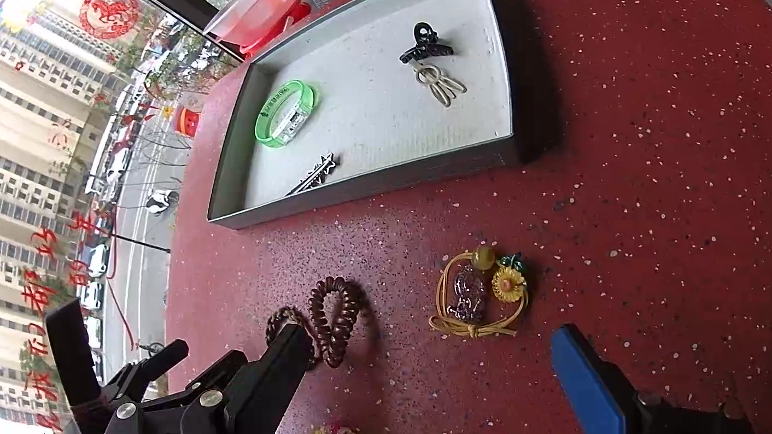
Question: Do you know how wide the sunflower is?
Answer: 1.8 centimeters.

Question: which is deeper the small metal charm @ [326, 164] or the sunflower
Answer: The small metal charm.

